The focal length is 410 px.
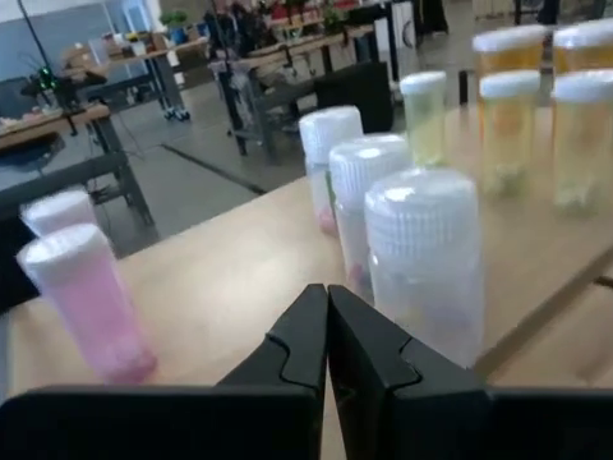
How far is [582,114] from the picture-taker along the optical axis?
17.6 cm

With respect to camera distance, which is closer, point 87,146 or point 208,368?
point 208,368

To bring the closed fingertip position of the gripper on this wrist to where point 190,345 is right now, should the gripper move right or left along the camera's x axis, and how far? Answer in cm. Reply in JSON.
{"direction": "left", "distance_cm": 5.6}

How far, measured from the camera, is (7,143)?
7.270 feet

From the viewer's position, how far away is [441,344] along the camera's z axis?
0.455 ft

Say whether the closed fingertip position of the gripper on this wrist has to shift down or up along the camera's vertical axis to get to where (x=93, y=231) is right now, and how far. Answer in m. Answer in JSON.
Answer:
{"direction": "up", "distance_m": 0.019}

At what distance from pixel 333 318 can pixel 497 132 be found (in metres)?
0.164

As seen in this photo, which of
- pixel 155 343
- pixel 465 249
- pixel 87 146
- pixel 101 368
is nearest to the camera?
pixel 465 249

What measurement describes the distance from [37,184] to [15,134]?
0.952ft

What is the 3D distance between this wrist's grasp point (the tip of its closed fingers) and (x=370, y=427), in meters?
0.044

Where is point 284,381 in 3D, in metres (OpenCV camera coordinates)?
(-0.003, 0.022, 0.059)

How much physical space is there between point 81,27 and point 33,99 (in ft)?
6.655

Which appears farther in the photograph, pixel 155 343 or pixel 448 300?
pixel 155 343

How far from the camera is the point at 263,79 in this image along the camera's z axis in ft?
10.744

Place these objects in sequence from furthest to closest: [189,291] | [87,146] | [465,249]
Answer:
[87,146], [189,291], [465,249]

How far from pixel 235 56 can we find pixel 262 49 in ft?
0.704

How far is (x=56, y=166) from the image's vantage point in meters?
2.911

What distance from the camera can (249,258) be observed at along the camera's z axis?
0.225 m

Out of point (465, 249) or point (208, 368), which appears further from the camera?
point (208, 368)

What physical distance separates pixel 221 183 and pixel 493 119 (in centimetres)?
300.9

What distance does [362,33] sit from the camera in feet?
11.054

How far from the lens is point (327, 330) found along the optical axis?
0.080 metres

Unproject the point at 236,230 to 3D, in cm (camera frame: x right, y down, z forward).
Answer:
(-4.4, 0.0, 25.8)

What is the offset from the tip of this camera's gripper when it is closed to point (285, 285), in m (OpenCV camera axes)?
(-0.017, 0.006, 0.087)

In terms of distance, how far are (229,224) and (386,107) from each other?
3.256 metres

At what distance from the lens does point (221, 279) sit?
0.214 meters

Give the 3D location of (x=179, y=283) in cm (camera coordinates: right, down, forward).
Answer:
(-6.8, 2.8, 21.8)
